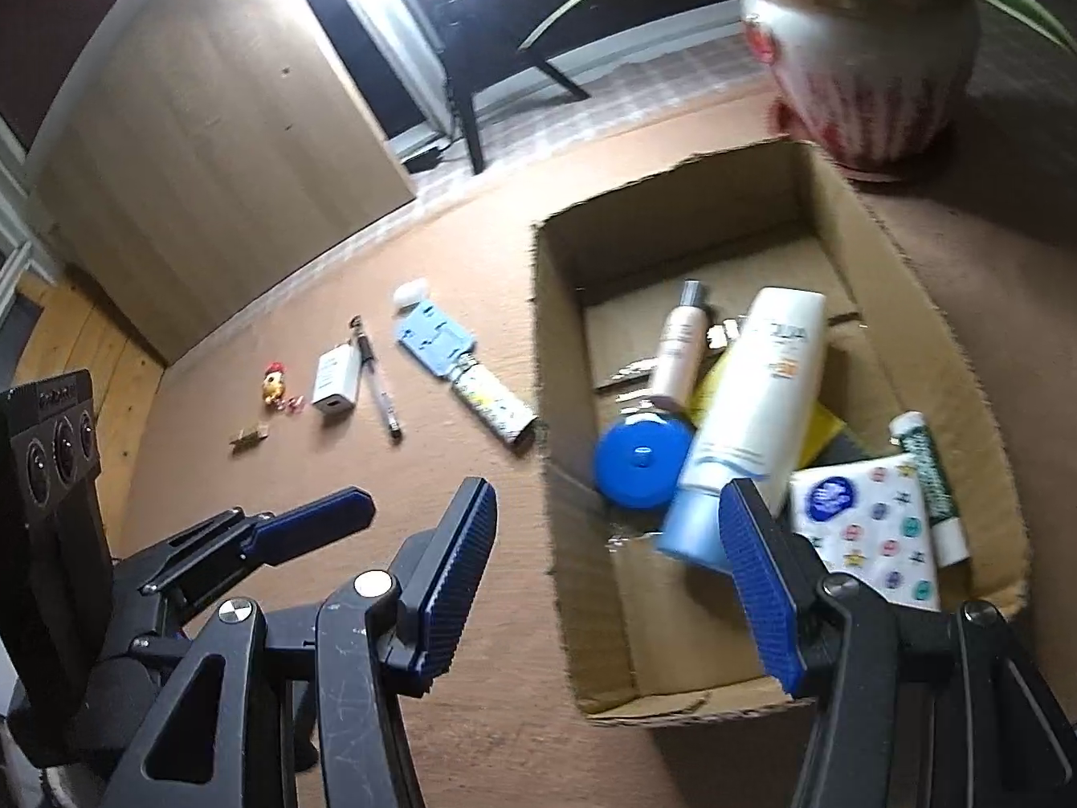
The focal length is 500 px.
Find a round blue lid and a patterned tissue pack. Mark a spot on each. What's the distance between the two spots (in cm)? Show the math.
Round blue lid: pixel (644, 459), depth ~ 23.2 cm
Patterned tissue pack: pixel (868, 526), depth ~ 15.9 cm
Offset across the image ~ 8.1 cm
Depth offset = 23.2 - 15.9 = 7.3 cm
Total distance = sqrt(offset across the image**2 + depth offset**2) = sqrt(8.1**2 + 7.3**2) = 10.9 cm
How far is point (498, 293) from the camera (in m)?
0.36
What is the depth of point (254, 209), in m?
0.46
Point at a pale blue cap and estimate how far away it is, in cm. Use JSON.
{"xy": [699, 520], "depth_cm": 18.9}
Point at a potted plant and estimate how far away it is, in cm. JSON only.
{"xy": [868, 69], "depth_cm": 20.8}
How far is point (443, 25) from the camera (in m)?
0.38
